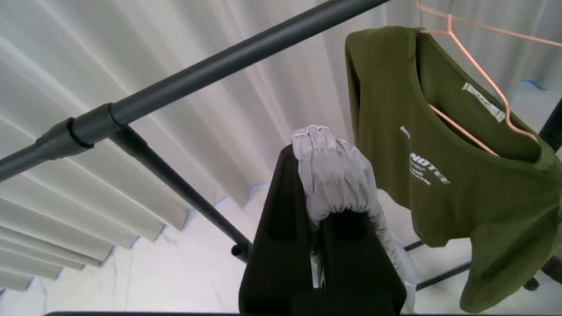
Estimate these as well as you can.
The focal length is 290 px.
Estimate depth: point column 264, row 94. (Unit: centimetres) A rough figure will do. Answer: 108 centimetres
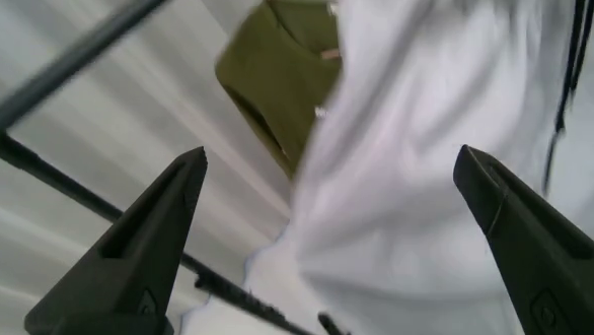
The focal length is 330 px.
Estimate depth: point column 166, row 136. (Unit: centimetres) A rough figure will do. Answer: 111 centimetres
